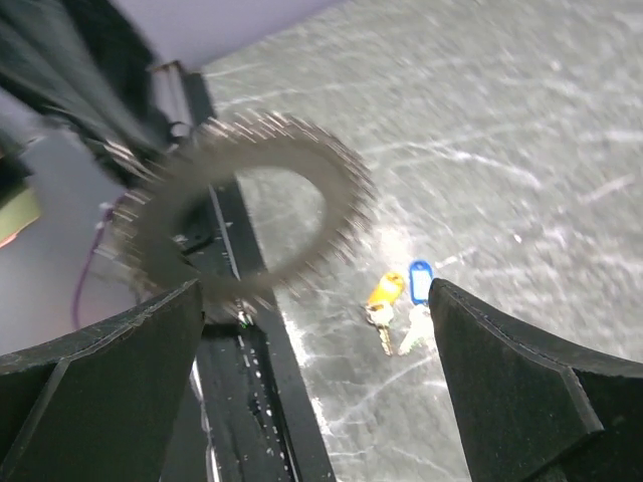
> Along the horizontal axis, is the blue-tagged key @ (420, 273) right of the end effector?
yes
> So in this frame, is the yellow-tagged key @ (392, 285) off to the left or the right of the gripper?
right
